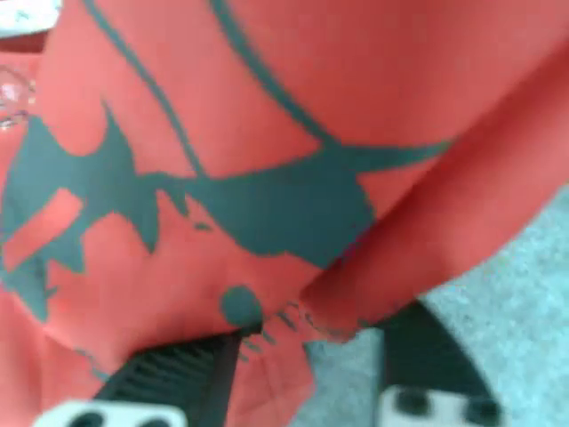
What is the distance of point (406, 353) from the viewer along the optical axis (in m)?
0.088

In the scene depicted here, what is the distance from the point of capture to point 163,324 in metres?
0.097

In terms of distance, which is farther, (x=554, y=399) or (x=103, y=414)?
(x=554, y=399)

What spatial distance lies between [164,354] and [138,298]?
0.015 metres

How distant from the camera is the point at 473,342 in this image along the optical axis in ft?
0.511

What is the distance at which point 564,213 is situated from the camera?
5.66 inches

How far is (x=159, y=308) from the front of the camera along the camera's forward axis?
96 millimetres

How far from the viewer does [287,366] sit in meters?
0.159

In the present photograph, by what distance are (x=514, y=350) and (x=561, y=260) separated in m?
0.039

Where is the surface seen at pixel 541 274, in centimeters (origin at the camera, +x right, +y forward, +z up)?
(9.6, 14.9, -2.2)

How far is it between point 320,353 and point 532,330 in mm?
81

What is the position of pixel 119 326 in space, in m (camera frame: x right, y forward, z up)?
(-0.040, 0.098, -0.027)

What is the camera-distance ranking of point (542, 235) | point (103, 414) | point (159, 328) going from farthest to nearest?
point (542, 235), point (159, 328), point (103, 414)

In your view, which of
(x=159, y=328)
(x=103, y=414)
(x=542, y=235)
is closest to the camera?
(x=103, y=414)

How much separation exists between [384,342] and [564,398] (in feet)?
0.394

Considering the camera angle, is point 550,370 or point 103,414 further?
point 550,370

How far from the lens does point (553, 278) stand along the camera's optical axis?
0.149 m

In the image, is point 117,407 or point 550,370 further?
point 550,370

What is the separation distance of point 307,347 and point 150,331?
7.9 cm

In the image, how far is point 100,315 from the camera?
0.331 feet

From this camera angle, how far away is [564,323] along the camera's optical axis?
15.2 cm

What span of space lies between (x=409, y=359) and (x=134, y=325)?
0.064 metres

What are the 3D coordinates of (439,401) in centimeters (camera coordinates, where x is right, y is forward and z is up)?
(2.9, 7.5, -3.5)
